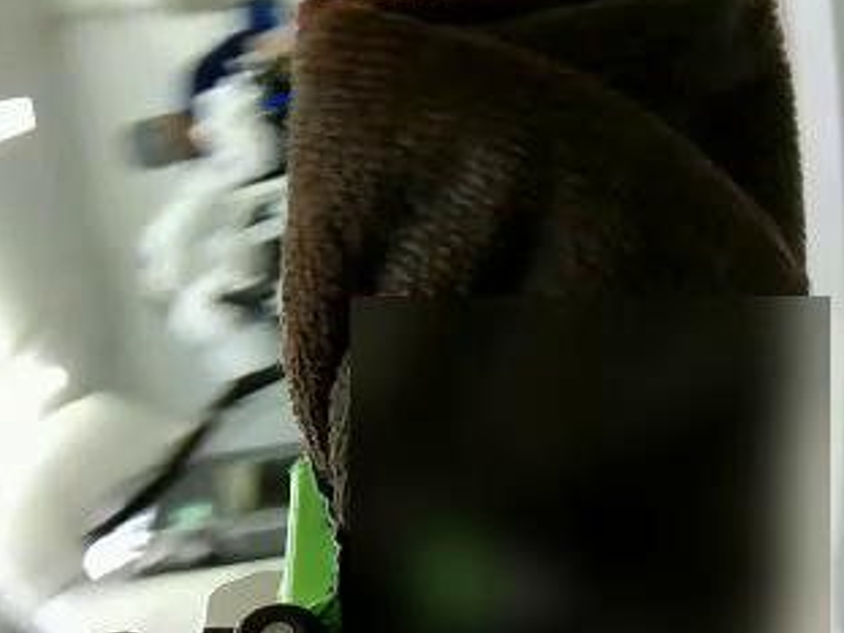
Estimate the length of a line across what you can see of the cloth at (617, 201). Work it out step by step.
Physical size ≈ 7.3 cm
Endpoints: (286, 243), (801, 179)
Size in pixels = √((801 − 286)² + (243 − 179)²) = 519 px
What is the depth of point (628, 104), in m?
0.122
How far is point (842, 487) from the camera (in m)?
0.280
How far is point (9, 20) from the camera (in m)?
4.964
